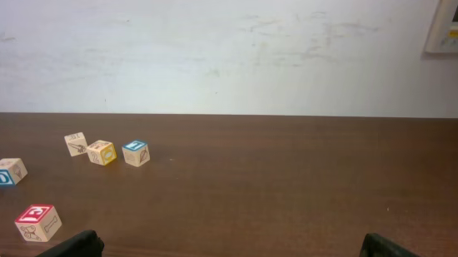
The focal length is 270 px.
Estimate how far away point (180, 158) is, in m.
0.469
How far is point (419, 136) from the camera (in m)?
0.526
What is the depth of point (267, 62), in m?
0.567
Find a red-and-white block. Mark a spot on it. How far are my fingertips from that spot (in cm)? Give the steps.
Where the fingertips would meet: pixel (228, 245), depth ≈ 9.5 cm
Red-and-white block: pixel (37, 222), depth ≈ 30.0 cm
Forward = object depth - fingertip depth = 30.0 - 9.5 = 20.5 cm
Right of the fingertips ≈ -21.4 cm
Down from the fingertips ≈ 5.0 cm
Total distance = sqrt(forward^2 + right^2 + down^2) = sqrt(20.5^2 + (-21.4)^2 + 5.0^2) = 30.1 cm
